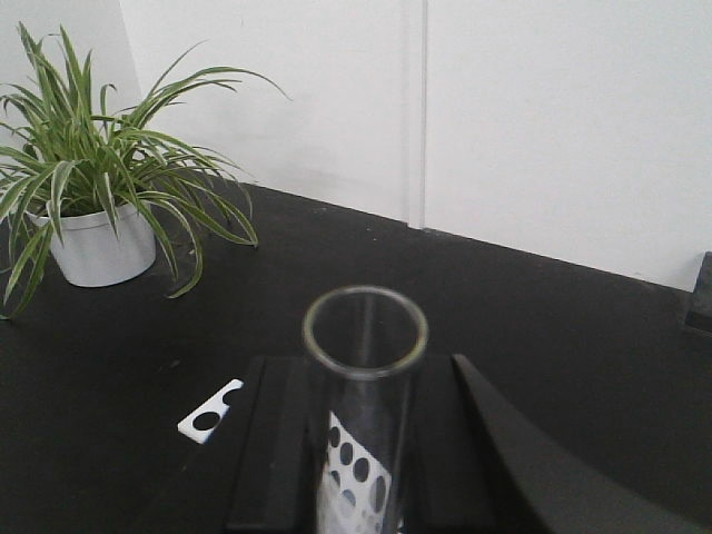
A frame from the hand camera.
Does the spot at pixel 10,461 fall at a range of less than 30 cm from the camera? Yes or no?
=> no
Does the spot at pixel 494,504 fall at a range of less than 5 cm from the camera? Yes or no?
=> no
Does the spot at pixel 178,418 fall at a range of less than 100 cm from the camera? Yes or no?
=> yes
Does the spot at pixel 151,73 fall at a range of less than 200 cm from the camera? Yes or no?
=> yes
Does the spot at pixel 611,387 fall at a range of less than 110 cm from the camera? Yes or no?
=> yes
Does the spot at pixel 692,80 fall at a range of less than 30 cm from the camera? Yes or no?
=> no
